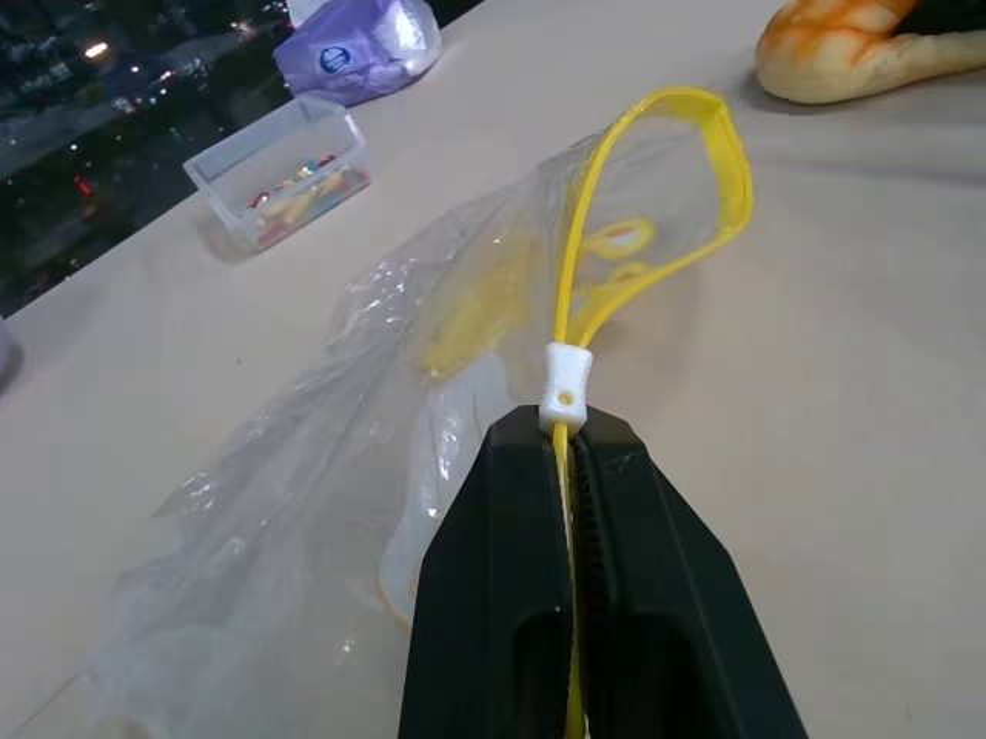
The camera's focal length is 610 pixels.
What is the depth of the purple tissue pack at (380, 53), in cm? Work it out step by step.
Real size ≈ 13.4 cm
Edge pixels: (275, 53), (439, 53)
Size in pixels = 439 - 275 = 164 px
Depth = focal length * real size / size in pixels = 610 * 13.4 / 164 = 49.8 cm
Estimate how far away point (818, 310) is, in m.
0.18
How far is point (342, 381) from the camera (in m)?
0.22
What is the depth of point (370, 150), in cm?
41.1
